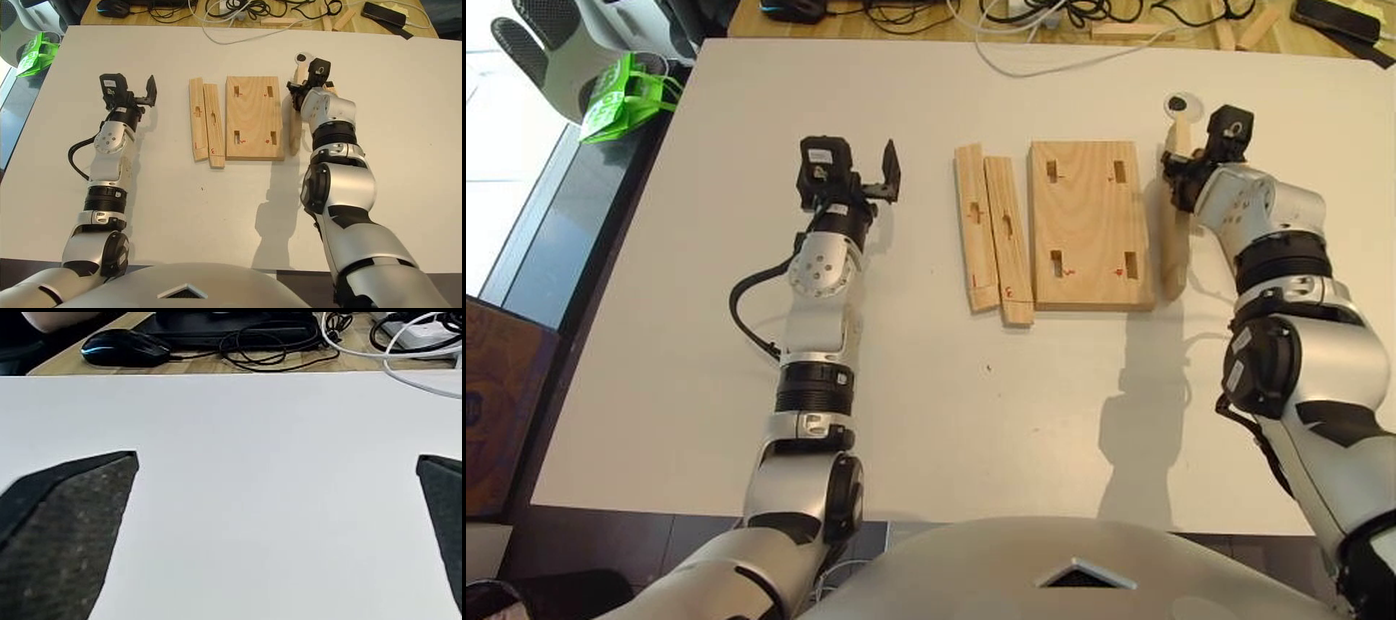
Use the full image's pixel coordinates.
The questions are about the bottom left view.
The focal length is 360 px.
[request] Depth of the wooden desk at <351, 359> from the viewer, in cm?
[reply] About 46.3 centimetres from the camera.
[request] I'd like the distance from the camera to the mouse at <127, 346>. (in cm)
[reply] Around 46.7 centimetres.
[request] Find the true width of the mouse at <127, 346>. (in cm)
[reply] Best guess: 5.0 centimetres.
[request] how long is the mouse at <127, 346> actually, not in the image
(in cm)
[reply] I'd say 11.7 centimetres.
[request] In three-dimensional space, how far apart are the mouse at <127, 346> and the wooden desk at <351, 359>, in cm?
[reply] Best guess: 28.6 centimetres.
